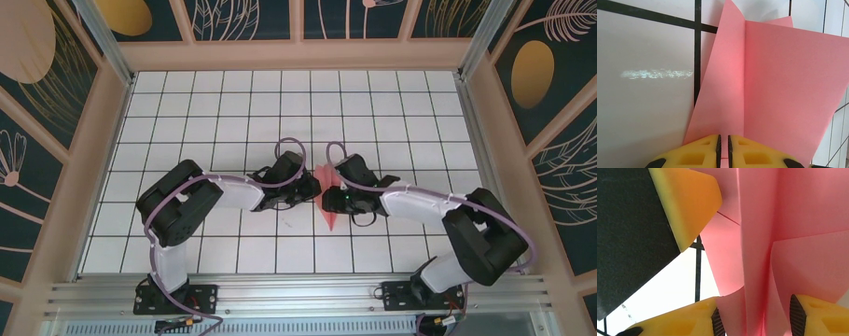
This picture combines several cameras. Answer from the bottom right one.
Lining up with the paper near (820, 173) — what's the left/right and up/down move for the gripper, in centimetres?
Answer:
right: 2.8 cm / up: 5.5 cm
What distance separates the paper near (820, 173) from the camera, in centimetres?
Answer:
about 9.0 cm
